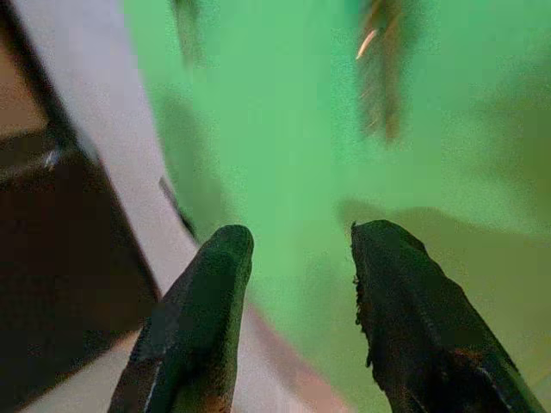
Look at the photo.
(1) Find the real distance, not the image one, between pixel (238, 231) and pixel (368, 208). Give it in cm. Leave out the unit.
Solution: 4
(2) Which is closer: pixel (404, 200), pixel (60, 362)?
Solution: pixel (404, 200)
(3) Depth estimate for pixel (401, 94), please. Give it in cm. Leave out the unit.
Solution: 8
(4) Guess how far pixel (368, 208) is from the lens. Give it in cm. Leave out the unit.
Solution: 11
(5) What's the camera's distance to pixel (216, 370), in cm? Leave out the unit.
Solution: 6
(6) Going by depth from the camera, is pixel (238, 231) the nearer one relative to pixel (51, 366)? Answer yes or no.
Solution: yes
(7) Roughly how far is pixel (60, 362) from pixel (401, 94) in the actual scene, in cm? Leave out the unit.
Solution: 103
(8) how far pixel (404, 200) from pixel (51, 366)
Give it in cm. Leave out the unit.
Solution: 102
